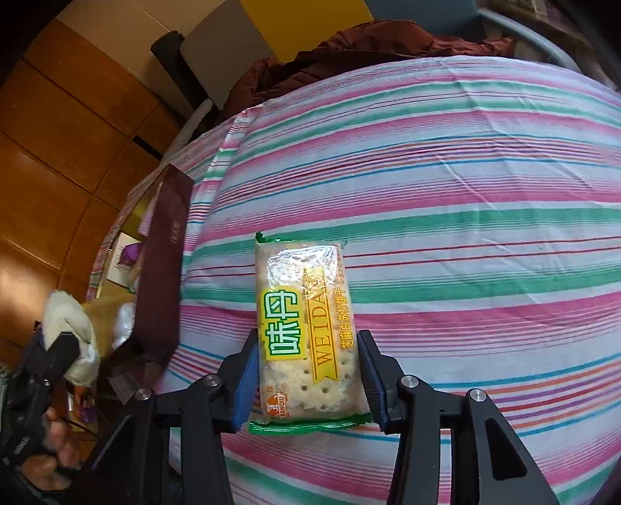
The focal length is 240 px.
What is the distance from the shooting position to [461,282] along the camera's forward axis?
11.3cm

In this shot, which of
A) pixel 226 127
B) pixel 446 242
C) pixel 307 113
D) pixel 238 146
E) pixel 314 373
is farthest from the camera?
pixel 226 127

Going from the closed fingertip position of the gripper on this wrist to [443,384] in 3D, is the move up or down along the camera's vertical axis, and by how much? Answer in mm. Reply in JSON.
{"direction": "down", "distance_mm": 20}

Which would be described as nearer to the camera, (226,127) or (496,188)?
(496,188)

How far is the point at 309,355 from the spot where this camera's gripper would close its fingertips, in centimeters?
2.4

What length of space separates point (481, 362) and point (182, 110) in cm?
171.3

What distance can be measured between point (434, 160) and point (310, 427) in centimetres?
19.0

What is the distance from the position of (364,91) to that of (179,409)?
32.6 centimetres

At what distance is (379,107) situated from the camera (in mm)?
198

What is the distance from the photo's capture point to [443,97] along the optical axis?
0.165 meters

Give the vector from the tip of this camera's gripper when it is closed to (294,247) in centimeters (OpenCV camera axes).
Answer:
(-0.9, -5.0, 0.1)

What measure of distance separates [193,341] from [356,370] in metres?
0.153

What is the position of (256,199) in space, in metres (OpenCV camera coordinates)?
(-0.052, -0.071, 0.223)

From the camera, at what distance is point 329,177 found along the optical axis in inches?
7.47

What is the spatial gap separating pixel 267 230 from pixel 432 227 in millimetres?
129

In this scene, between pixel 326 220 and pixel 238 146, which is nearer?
pixel 326 220

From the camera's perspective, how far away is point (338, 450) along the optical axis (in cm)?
10.6

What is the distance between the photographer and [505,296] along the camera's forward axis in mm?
96

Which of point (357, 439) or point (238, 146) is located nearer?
point (357, 439)

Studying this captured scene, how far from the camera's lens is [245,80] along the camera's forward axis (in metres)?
0.420

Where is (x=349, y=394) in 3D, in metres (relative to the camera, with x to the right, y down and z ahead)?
(0.019, 0.056, 0.100)

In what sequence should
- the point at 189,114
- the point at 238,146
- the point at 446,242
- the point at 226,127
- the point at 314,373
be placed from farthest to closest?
1. the point at 189,114
2. the point at 226,127
3. the point at 238,146
4. the point at 446,242
5. the point at 314,373

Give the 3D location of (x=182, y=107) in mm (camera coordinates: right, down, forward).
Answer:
(-796, -1032, 1076)

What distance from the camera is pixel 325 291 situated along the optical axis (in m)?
0.119

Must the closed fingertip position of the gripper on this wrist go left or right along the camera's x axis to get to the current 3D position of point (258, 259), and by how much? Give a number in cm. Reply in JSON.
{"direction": "left", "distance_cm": 2.8}

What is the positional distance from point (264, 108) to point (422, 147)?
0.293m

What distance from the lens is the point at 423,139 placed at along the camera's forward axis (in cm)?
15.9
